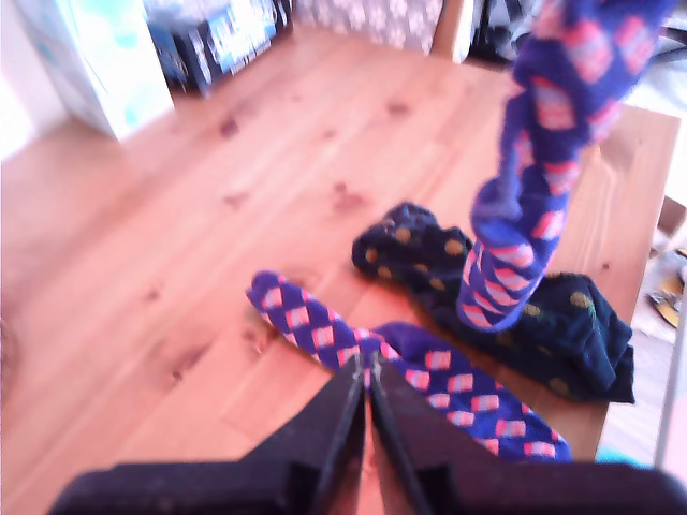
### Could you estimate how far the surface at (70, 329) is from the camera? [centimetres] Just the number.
45.8

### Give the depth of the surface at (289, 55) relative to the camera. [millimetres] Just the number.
781

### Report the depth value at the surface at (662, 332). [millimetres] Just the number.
1268

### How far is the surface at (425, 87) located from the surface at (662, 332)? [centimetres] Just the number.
99.8

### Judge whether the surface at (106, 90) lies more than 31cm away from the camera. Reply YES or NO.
YES

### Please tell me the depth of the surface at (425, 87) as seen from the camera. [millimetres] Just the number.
707

